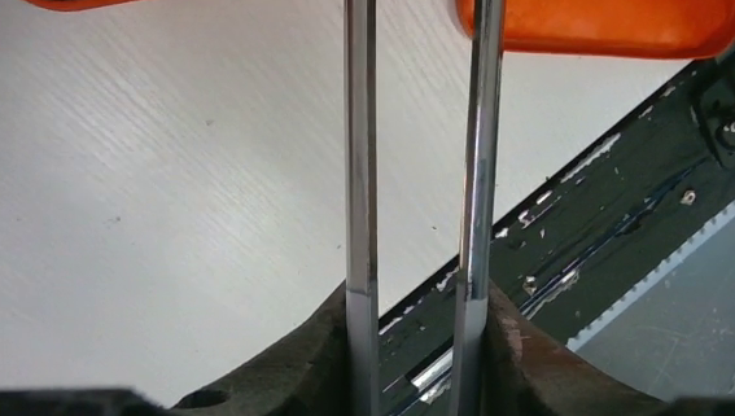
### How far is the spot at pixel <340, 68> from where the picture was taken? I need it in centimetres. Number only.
27.7

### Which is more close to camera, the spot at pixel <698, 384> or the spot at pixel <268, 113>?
spot at pixel <268, 113>

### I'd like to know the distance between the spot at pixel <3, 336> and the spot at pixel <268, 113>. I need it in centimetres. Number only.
16.8

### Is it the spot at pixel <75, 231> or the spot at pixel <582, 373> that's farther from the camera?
spot at pixel <75, 231>

